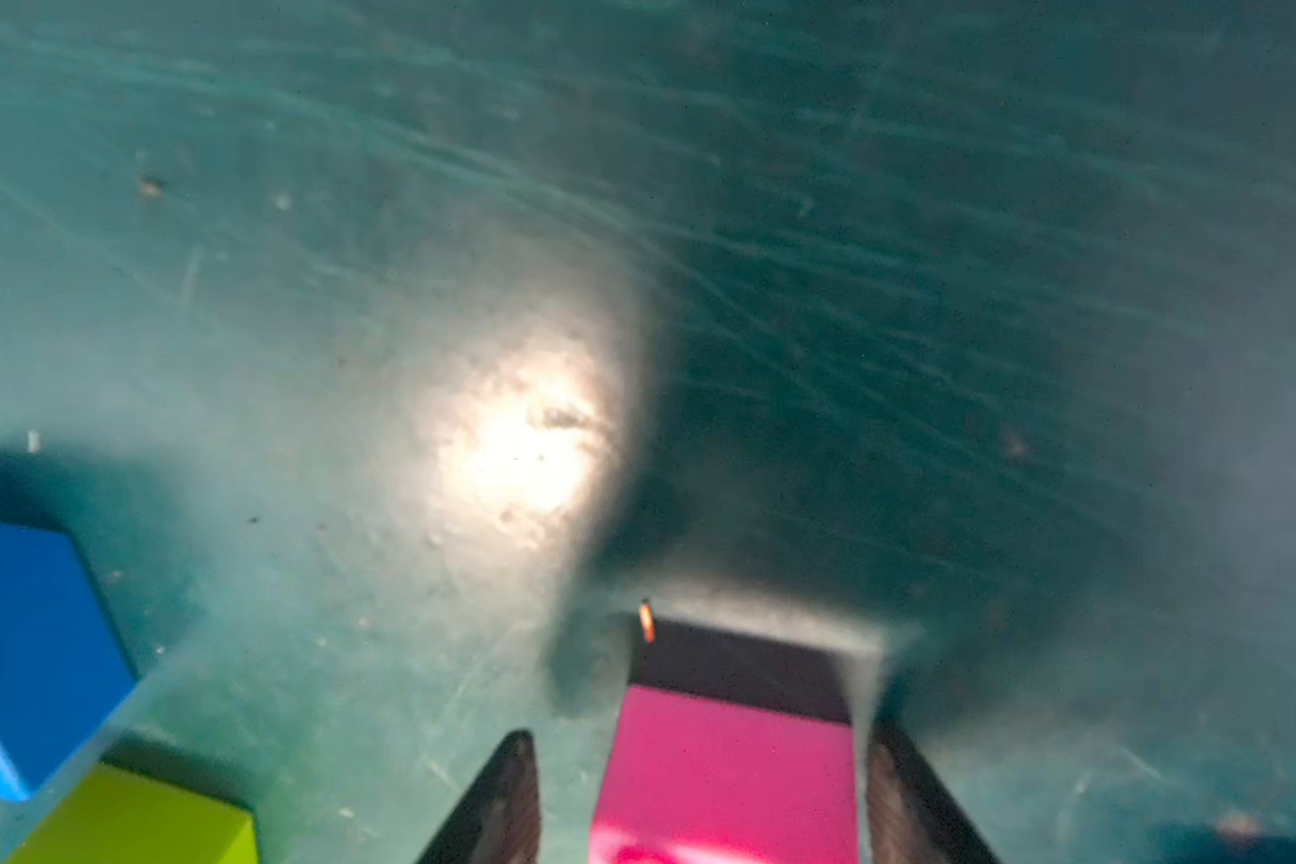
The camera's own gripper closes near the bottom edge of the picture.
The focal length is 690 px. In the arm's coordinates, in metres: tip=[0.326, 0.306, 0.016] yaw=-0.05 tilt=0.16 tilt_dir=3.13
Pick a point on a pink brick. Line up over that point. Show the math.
Pink brick: at (722, 800)
Where the gripper would land: (719, 809)
Gap right in the image ≈ 0.001 m
Gap up in the image ≈ 0.013 m
Image right, in the arm's axes = (cos(yaw), sin(yaw)) = (cos(-0.05), sin(-0.05)) = (0.999, -0.050)
Image up, in the arm's axes = (-sin(yaw), cos(yaw)) = (0.050, 0.999)
Move = gap right * image right + gap up * image up = 0.001 * (0.999, -0.050) + 0.013 * (0.050, 0.999) = (0.002, 0.013) m
Goal = tip + move = (0.326, 0.306) + (0.002, 0.013) = (0.328, 0.319) m
Length of the move = sqrt(0.002^2 + 0.013^2) = 0.013 m
Lined up already (within 0.02 m)? 0.013 < 0.02, so yes
